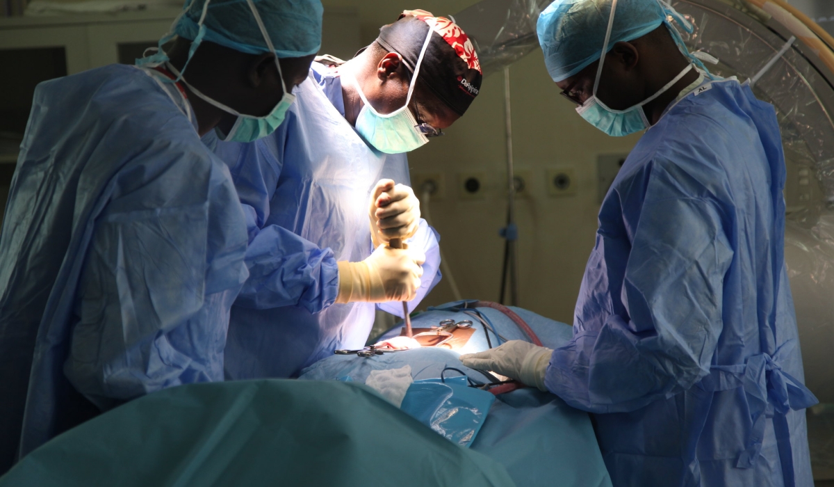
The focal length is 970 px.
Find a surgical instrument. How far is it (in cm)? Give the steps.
Location: (405, 303)
Endpoints: (395, 238), (409, 337)
Span in pixels = sqrt((409 - 395)^2 + (337 - 238)^2) = 100 px
Physical span: about 23.2 cm
Distance = focal length * physical span / span in pixels = 970 * 23.2 / 100 = 225.0 cm
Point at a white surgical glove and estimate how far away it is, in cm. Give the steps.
Location: (513, 362)
Endpoints: (460, 356), (547, 365)
Span in pixels = sqrt((547 - 460)^2 + (365 - 356)^2) = 87 px
Physical span: about 17.5 cm
Distance = focal length * physical span / span in pixels = 970 * 17.5 / 87 = 195.1 cm
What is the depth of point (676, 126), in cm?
175.5
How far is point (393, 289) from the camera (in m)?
2.205
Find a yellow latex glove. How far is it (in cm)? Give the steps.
Location: (381, 277)
Endpoints: (338, 286), (424, 261)
Span in pixels = sqrt((424 - 338)^2 + (286 - 261)^2) = 90 px
Physical span: about 20.3 cm
Distance = focal length * physical span / span in pixels = 970 * 20.3 / 90 = 218.8 cm
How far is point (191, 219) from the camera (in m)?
1.575
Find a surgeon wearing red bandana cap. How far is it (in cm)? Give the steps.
Location: (343, 198)
Endpoints: (261, 376), (429, 12)
Span in pixels = sqrt((429 - 261)^2 + (376 - 12)^2) = 401 px
Physical span: about 89.8 cm
Distance = focal length * physical span / span in pixels = 970 * 89.8 / 401 = 217.2 cm
